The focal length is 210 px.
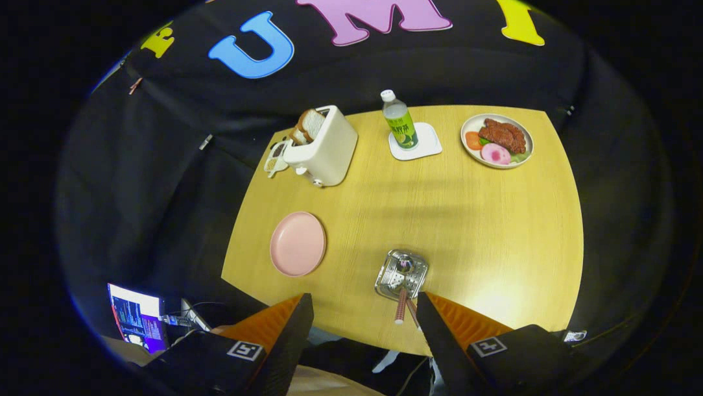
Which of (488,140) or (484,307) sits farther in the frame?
(488,140)

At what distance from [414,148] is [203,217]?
1157 mm

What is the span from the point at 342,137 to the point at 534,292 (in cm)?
65.7

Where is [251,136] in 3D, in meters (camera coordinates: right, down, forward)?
(-0.587, -0.425, 1.103)

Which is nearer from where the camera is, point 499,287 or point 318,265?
point 499,287

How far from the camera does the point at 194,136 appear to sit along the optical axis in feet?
3.16

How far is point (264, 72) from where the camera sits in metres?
0.63

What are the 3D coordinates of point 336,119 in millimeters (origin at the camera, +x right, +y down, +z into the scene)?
(-46, -255, 567)

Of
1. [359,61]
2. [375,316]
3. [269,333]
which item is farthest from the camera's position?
[359,61]

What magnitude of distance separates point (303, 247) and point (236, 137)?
96.5 centimetres

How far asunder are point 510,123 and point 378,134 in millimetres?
418

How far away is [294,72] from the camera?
2.112 ft

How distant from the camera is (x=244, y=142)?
3.797 feet

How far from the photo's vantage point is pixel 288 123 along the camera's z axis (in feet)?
3.18

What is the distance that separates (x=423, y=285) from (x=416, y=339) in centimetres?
14.1

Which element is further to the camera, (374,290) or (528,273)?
(374,290)

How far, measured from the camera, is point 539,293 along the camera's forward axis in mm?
252

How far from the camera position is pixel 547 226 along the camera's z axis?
30.8 centimetres

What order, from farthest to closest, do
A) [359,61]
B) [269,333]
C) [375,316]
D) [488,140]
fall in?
[359,61]
[488,140]
[375,316]
[269,333]

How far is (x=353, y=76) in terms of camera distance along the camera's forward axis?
0.65 m

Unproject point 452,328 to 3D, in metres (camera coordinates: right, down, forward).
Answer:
(0.052, 0.077, 0.081)

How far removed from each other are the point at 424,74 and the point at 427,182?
17.63 inches

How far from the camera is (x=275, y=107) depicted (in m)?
0.86
